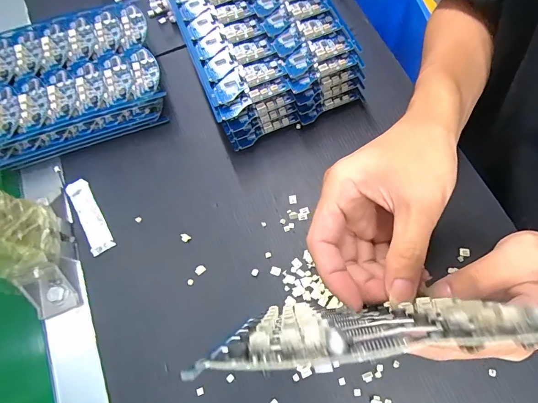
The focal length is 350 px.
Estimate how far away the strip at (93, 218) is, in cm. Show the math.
Opposite edges: (74, 181), (104, 251)
Actual size ≈ 7.1 cm
Size in the image = √((104 - 74)² + (251 - 181)²) = 76 px
Distance from the camera = focal length × actual size / size in the image = 350 × 7.1 / 76 = 32.7 cm
